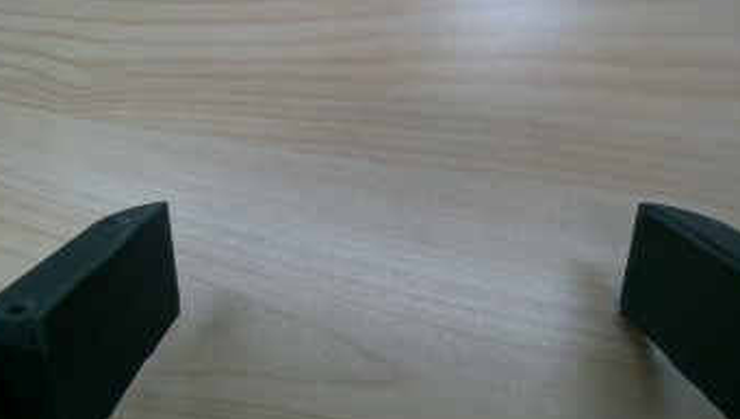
Of pixel [430, 409] and pixel [244, 18], the one in front from the camera's view is pixel [430, 409].
Measured point to point, pixel [250, 283] and pixel [83, 166] are 0.06 m apart.
Pixel [166, 1] is at a depth of 0.15 m.
The range from the camera to pixel [250, 283] is 0.11 m.
